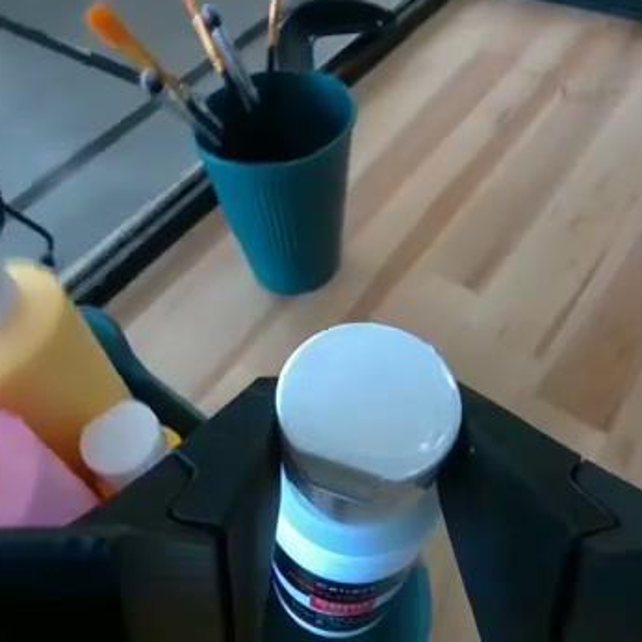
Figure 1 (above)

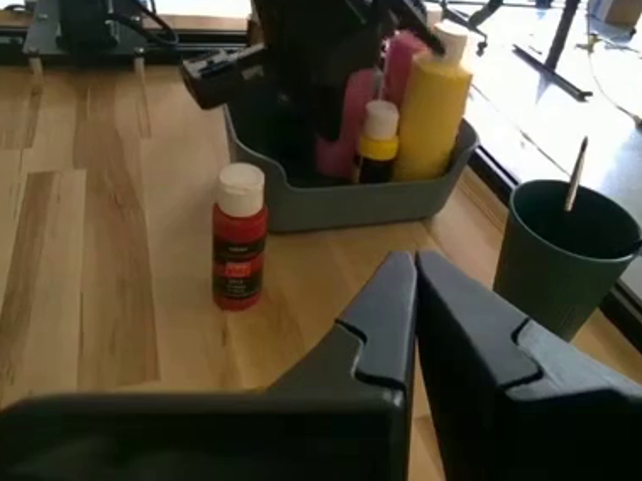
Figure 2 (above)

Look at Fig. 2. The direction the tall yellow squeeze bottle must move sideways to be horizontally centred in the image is left.
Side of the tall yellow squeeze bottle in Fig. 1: left.
